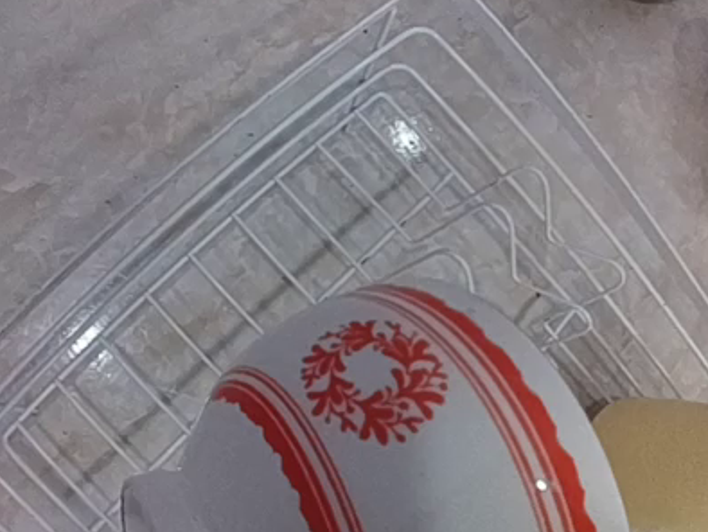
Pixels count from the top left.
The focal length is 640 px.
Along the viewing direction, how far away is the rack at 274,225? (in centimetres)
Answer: 34.4cm
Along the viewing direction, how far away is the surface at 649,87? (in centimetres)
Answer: 44.3cm
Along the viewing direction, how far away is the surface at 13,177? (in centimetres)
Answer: 30.7cm
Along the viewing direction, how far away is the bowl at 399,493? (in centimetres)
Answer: 8.7cm
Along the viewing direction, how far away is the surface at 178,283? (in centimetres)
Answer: 32.5cm
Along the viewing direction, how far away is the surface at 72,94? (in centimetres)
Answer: 32.2cm
